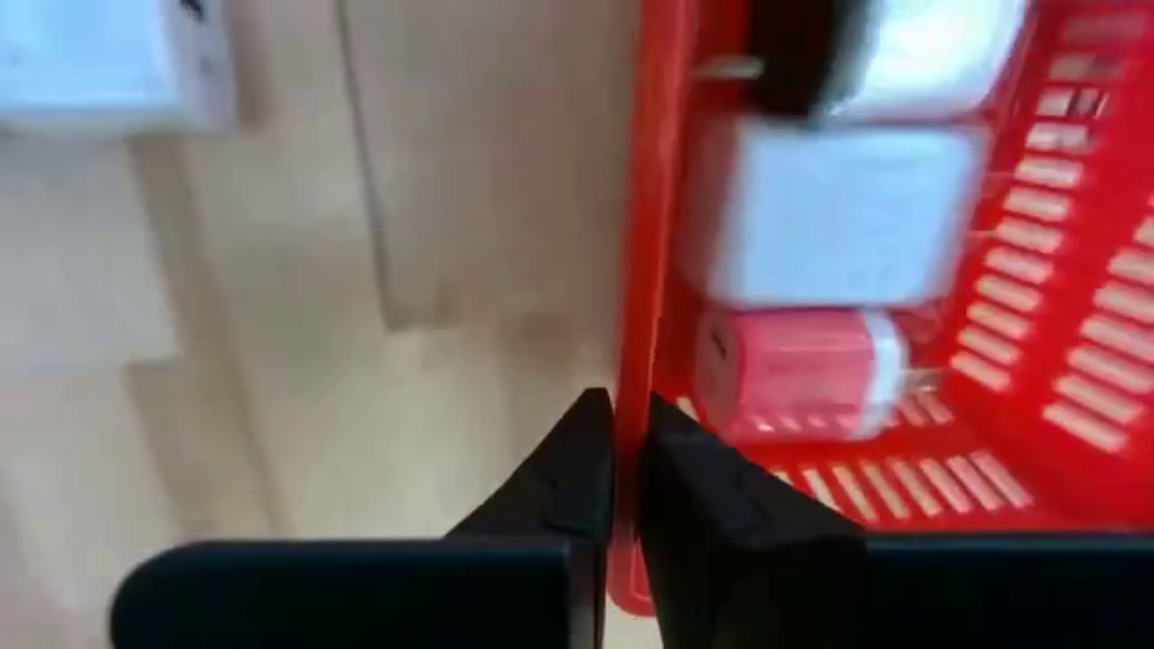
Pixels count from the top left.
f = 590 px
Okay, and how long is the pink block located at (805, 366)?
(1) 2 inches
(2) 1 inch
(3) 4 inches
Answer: (1) 2 inches
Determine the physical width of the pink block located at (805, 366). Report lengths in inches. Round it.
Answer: 1 inch.
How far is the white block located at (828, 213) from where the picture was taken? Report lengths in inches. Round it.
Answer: 4 inches.
